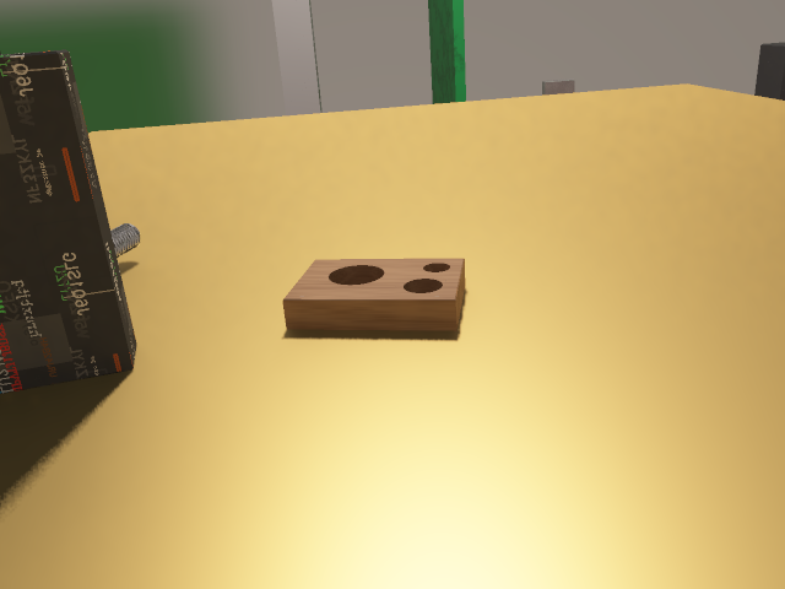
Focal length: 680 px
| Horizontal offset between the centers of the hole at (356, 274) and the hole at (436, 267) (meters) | 0.039 |
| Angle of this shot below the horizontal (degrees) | 22 |
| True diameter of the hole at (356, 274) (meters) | 0.027 |
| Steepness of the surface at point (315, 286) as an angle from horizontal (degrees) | 0 |
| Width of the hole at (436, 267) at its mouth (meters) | 0.013 |
